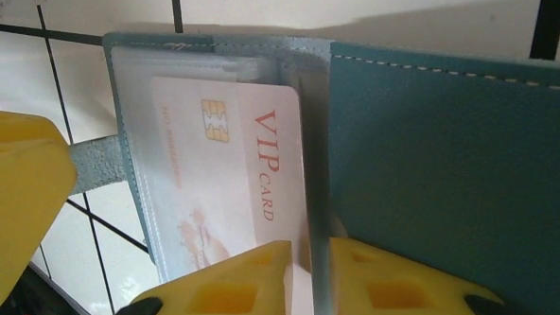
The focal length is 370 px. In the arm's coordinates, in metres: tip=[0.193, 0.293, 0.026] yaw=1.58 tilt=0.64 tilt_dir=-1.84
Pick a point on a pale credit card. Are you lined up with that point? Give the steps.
Pale credit card: pixel (230, 135)
Where the gripper would land if lowered vertically: (310, 259)
Offset right in the image: about -0.024 m
Offset up in the image: about 0.029 m
Image right, in the arm's axes = (cos(yaw), sin(yaw)) = (cos(1.58), sin(1.58)) = (-0.009, 1.000)
Image up, in the arm's axes = (-sin(yaw), cos(yaw)) = (-1.000, -0.009)
Move = offset right * image right + offset up * image up = -0.024 * (-0.009, 1.000) + 0.029 * (-1.000, -0.009) = (-0.029, -0.024) m
Goal = tip + move = (0.193, 0.293) + (-0.029, -0.024) = (0.164, 0.269) m
Length of the move = sqrt((-0.029)^2 + (-0.024)^2) = 0.038 m
Lined up (within 0.02 m)? 0.038 >= 0.02, so no
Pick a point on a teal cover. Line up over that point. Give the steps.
Teal cover: pixel (467, 162)
Where the gripper would land if lowered vertically: (310, 259)
Offset right in the image: about 0.033 m
Offset up in the image: about 0.035 m
Image right, in the arm's axes = (cos(yaw), sin(yaw)) = (cos(1.58), sin(1.58)) = (-0.009, 1.000)
Image up, in the arm's axes = (-sin(yaw), cos(yaw)) = (-1.000, -0.009)
Move = offset right * image right + offset up * image up = 0.033 * (-0.009, 1.000) + 0.035 * (-1.000, -0.009) = (-0.035, 0.033) m
Goal = tip + move = (0.193, 0.293) + (-0.035, 0.033) = (0.158, 0.326) m
Length of the move = sqrt((-0.035)^2 + 0.033^2) = 0.048 m
Lined up to begin with (within 0.02 m)? 0.048 >= 0.02, so no
